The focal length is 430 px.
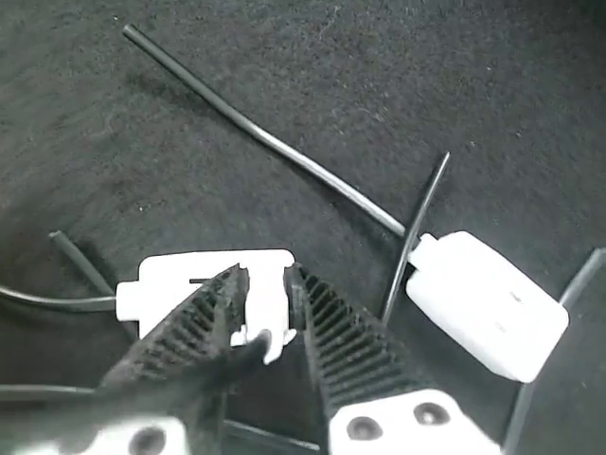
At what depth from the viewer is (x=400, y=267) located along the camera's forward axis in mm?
159

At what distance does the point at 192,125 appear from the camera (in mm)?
162

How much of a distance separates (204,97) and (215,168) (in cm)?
2.8

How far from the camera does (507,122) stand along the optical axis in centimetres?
17.9

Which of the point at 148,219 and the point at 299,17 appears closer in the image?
the point at 148,219

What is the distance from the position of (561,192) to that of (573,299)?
0.043m

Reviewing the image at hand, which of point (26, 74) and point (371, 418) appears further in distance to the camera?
point (26, 74)

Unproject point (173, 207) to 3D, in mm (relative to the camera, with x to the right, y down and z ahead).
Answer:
(-45, -5, 156)

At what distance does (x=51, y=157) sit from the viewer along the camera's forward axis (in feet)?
0.505

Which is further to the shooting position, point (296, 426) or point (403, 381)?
point (296, 426)

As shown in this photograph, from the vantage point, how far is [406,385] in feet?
0.281

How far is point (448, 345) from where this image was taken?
0.528ft

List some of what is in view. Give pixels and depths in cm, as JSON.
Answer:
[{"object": "white plug", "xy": [170, 282], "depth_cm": 13.1}]

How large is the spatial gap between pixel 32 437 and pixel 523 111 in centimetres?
19.5

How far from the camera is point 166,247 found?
0.504 feet

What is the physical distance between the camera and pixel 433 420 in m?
0.079

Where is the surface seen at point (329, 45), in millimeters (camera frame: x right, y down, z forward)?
(13, -71, 175)

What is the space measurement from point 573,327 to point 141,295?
0.160 metres
